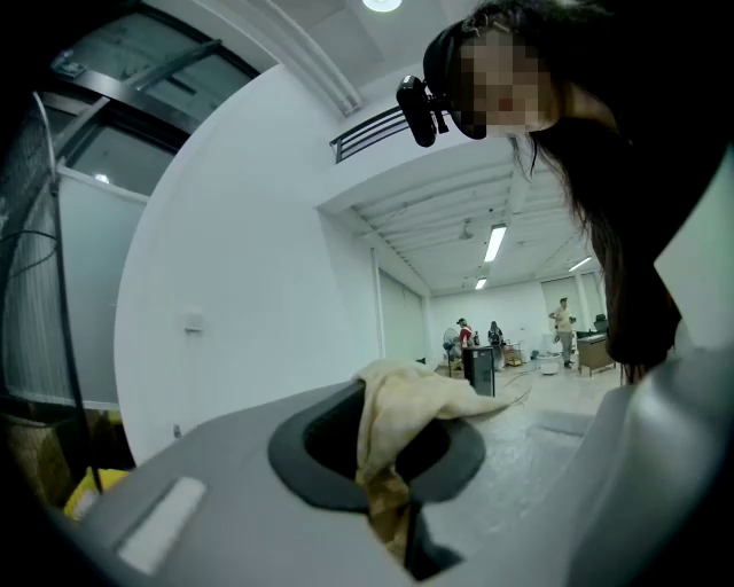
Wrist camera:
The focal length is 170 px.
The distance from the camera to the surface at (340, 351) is 1.5 meters.
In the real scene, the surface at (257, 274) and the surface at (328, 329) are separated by 0.7 meters, point to point.
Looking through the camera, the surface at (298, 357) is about 1.1 meters away.
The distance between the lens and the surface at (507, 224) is 1.8 meters.
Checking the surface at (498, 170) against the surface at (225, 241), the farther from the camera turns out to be the surface at (498, 170).
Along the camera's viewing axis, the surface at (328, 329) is 1.5 meters out.
